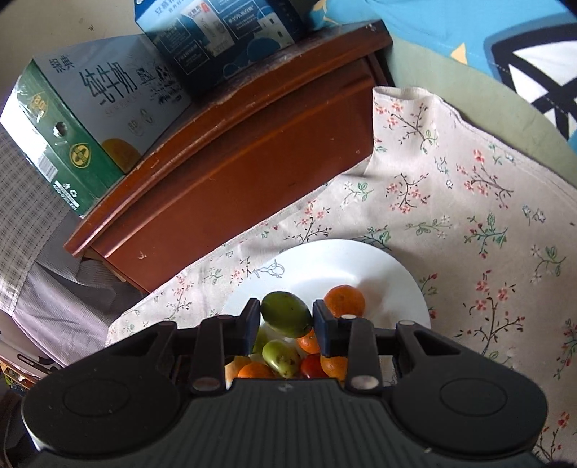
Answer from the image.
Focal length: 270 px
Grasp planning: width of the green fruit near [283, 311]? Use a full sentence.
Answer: Side to side, the width of the green fruit near [283, 311] is about 29 millimeters.
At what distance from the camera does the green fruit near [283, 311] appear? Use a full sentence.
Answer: From the lens, the green fruit near [283, 311] is about 135 millimeters away.
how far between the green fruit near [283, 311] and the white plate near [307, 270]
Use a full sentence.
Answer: The distance from the green fruit near [283, 311] to the white plate near [307, 270] is 125 millimeters.
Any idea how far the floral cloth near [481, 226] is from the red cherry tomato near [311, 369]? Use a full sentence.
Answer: distance from the floral cloth near [481, 226] to the red cherry tomato near [311, 369] is roughly 183 millimeters
